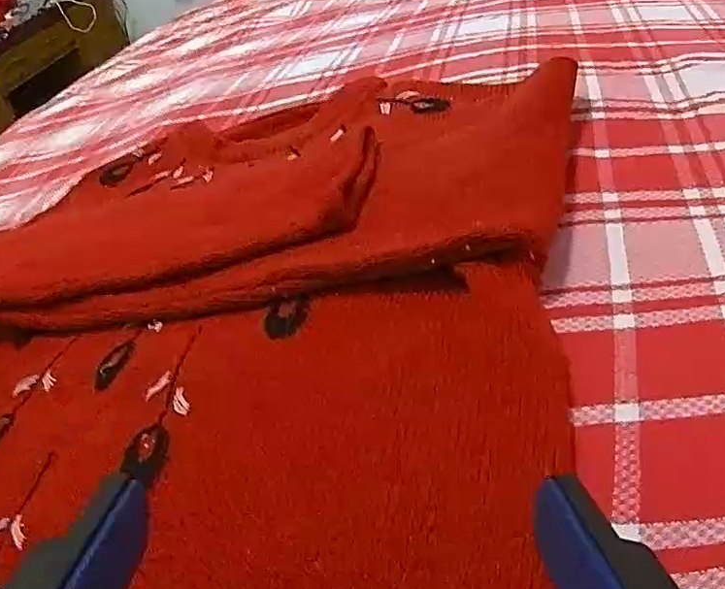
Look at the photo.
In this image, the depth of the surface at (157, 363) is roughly 22.7 centimeters.
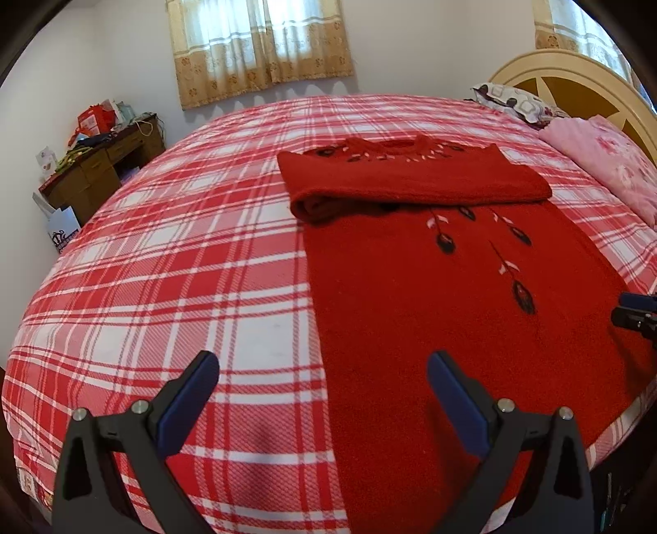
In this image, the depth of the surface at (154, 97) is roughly 144.6 centimeters.
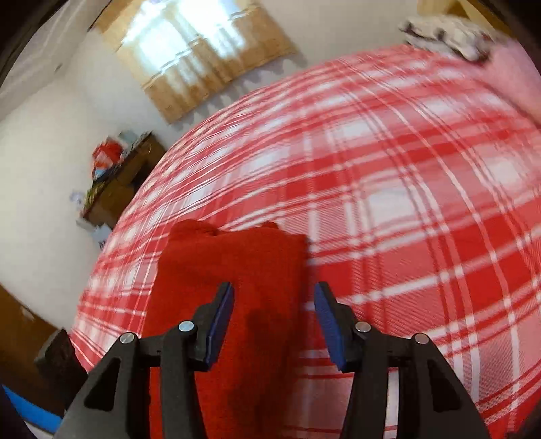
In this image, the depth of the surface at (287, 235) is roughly 19.9 centimeters.
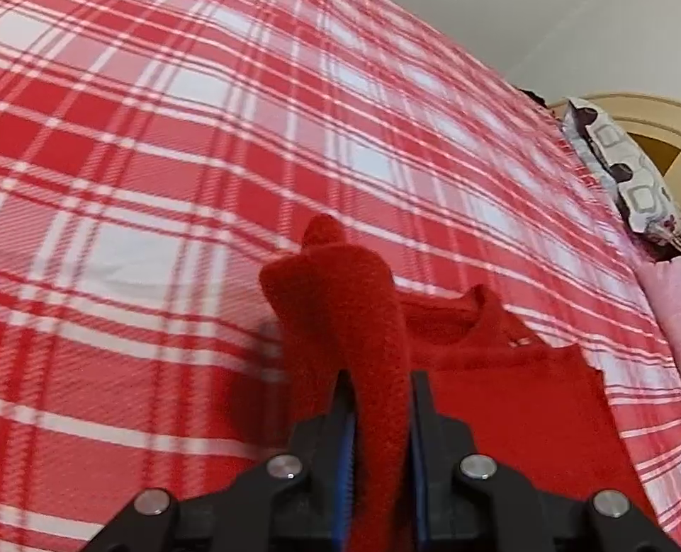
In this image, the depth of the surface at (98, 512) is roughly 12.3 centimeters.
